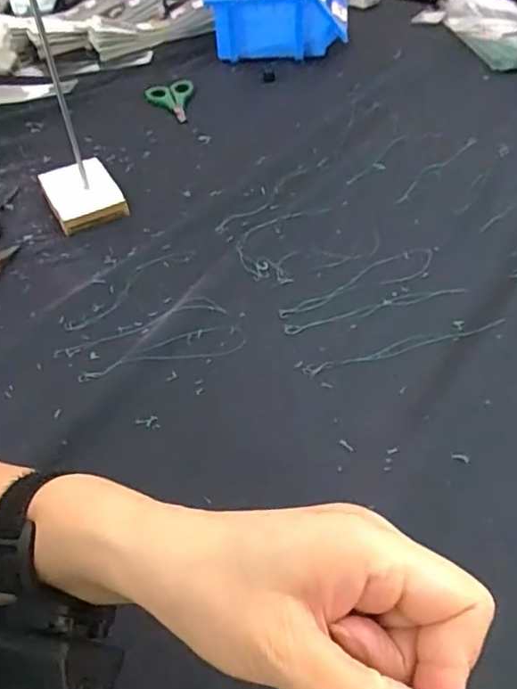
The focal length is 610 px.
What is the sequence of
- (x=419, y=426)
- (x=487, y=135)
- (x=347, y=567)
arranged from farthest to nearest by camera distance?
(x=487, y=135), (x=419, y=426), (x=347, y=567)

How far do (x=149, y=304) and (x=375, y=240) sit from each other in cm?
22.2

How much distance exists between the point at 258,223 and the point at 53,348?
0.769 feet

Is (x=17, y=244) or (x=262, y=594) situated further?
(x=17, y=244)

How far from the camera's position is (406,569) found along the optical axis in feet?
0.62

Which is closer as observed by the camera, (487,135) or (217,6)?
(487,135)

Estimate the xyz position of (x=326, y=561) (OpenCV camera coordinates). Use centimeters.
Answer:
(2.2, 7.0, 19.0)

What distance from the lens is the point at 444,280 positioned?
1.810 ft

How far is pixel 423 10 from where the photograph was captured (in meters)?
0.96

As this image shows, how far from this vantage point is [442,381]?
462mm

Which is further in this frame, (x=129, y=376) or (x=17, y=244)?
(x=17, y=244)

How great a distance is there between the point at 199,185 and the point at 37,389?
29.9 cm

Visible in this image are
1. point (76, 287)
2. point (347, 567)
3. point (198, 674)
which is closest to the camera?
point (347, 567)

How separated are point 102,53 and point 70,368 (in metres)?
0.61

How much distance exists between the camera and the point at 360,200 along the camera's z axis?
0.65m

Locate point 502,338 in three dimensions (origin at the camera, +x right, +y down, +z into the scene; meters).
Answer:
(0.187, -0.003, 0.491)

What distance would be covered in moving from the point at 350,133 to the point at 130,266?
0.32 meters

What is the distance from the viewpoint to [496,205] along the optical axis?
621 millimetres

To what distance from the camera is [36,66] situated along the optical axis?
35.45 inches

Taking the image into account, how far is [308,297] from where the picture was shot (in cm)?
54.6

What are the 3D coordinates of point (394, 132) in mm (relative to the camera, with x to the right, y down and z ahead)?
(148, -231, 726)

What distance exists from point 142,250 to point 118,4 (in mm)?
607

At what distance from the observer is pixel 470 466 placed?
418 millimetres
